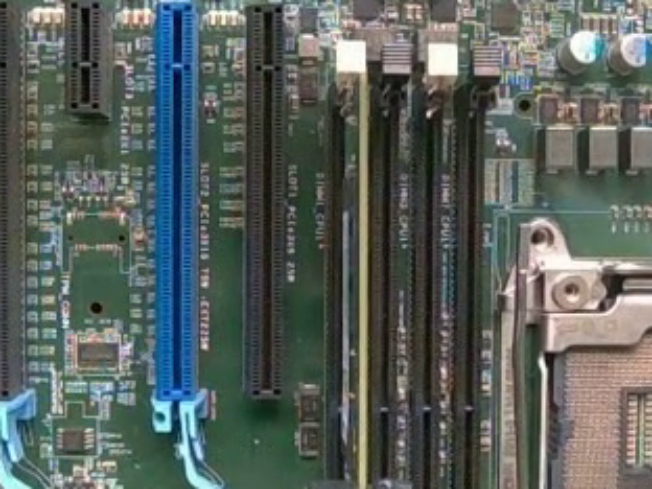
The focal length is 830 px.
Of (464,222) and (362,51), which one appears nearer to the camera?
(362,51)

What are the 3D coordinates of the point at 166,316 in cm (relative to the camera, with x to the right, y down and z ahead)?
(-3.7, 1.6, 18.8)

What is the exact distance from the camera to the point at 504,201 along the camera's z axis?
20.2 cm

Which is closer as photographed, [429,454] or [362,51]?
[362,51]

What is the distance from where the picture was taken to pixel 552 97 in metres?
0.20

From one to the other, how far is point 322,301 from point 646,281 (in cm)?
8.0

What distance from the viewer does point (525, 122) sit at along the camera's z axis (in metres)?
0.20

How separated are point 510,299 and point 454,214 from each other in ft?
0.08

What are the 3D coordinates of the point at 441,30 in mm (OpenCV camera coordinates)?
(28, -52, 199)

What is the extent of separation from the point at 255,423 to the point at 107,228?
58 mm

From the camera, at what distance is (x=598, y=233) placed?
0.20 metres

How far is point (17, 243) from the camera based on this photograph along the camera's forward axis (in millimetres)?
189

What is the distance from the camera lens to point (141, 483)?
0.20 metres

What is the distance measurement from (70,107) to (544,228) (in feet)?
0.38

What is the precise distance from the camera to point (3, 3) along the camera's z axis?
0.600ft

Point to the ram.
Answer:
[362, 278]

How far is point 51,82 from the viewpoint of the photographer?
0.19 metres
